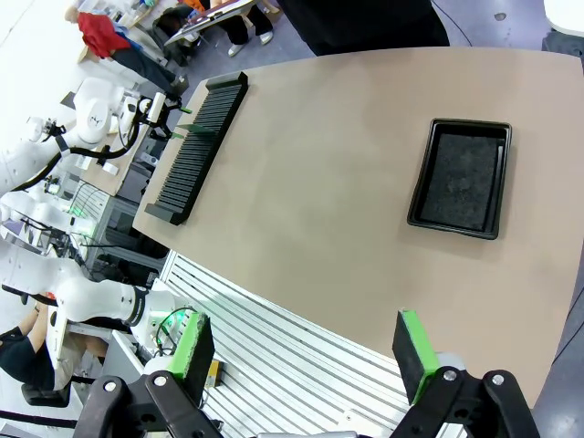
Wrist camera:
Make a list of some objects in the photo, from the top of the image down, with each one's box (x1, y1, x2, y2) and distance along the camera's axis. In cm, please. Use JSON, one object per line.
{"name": "black office chair", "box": [146, 5, 196, 67], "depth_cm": 288.6}
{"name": "black slotted rack", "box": [145, 72, 248, 225], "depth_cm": 87.9}
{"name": "black plastic tray", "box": [408, 119, 512, 240], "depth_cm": 45.7}
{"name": "black office chair", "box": [21, 376, 95, 408], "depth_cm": 184.0}

